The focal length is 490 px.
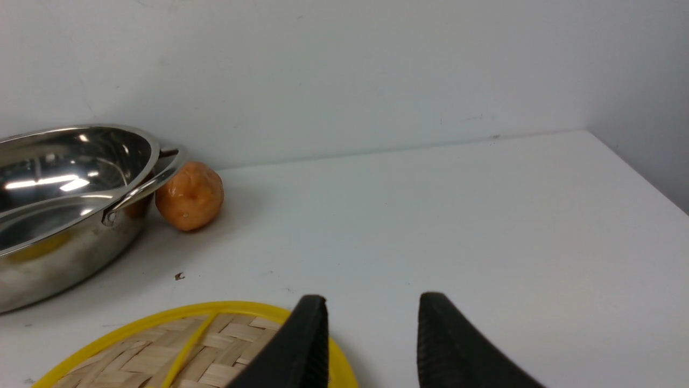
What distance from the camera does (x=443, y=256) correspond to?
1.335 ft

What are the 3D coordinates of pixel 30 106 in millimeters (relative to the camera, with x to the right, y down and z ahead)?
(-363, -108, 549)

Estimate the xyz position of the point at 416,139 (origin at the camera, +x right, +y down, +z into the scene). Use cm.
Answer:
(7.3, -7.6, 58.2)

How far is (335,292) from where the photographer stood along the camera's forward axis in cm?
38.4

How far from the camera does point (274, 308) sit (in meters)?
0.36

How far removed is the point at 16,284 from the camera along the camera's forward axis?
37.2 centimetres

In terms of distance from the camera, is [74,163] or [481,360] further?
[74,163]

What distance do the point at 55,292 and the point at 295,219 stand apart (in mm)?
210

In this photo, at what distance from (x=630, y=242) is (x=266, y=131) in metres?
0.39

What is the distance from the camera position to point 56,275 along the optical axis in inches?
15.38

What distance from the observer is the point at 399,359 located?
1.055 ft

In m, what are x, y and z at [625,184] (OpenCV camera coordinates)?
(0.260, -0.018, 0.471)

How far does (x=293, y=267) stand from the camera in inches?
16.36

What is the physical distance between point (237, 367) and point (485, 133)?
407 mm

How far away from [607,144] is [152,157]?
0.51m

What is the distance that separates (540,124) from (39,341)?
53.7 cm

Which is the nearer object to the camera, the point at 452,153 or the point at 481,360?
the point at 481,360

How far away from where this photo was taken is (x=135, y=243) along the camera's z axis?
47.5 centimetres

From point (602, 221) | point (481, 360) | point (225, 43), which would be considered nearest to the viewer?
point (481, 360)

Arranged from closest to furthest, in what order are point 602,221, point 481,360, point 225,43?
point 481,360, point 602,221, point 225,43

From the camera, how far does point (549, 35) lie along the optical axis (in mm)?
516

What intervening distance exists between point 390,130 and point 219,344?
0.34m

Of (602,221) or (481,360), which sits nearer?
(481,360)
